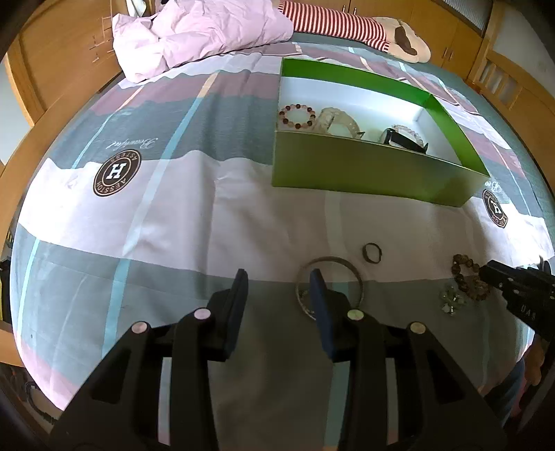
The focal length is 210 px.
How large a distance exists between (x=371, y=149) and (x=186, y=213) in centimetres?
17.9

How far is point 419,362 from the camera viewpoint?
46 millimetres

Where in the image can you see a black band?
(406, 140)

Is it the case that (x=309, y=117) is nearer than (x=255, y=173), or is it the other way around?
(x=255, y=173)

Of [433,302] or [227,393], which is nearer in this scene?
[227,393]

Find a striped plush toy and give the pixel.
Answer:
(340,24)

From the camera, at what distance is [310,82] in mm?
287

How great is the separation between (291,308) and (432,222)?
0.193m

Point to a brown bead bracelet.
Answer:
(466,277)

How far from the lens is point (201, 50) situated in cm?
38.5

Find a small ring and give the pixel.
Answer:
[372, 252]

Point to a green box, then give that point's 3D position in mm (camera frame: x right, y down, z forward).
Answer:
[364, 170], at (82, -47, 187)

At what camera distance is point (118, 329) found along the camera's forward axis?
0.434 ft

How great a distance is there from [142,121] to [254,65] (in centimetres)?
28.2

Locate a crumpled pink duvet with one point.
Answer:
(201, 37)

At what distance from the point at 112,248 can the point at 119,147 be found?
17.1 cm

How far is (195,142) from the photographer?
24.3cm

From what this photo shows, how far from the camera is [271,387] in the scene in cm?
12.6

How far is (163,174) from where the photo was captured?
0.718 ft

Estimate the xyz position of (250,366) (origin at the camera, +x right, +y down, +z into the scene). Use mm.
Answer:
(-21, 111, 133)

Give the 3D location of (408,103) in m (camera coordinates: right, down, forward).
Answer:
(0.237, -0.210, 0.289)

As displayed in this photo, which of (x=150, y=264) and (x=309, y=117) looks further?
(x=309, y=117)

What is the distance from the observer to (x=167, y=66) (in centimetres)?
37.2
